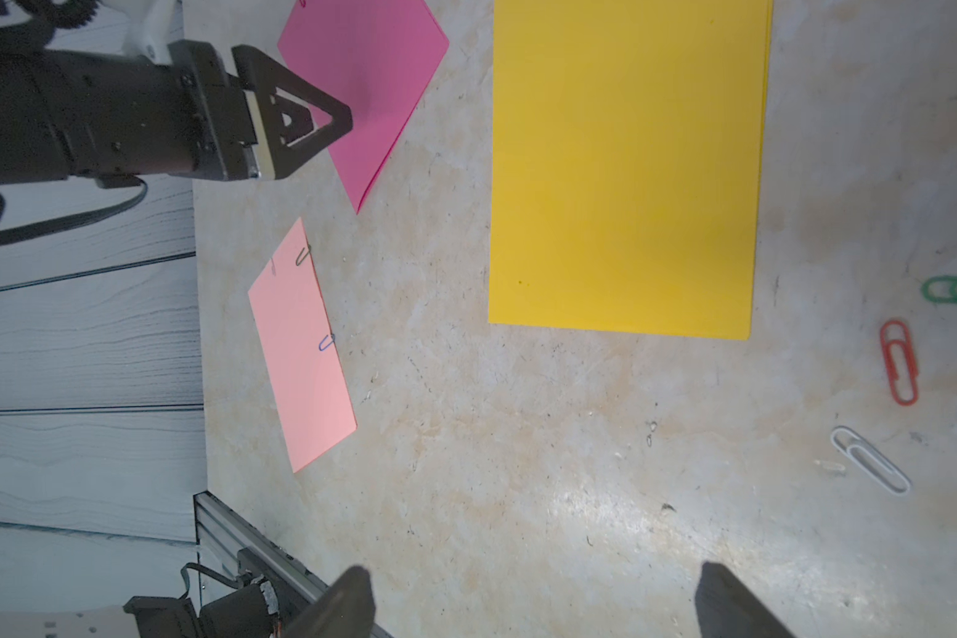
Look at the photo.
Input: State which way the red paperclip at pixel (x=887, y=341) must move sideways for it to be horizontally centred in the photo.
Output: Left
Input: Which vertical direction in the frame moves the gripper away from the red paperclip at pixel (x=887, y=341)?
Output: Down
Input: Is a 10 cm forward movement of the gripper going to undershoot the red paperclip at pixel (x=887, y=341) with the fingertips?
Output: No
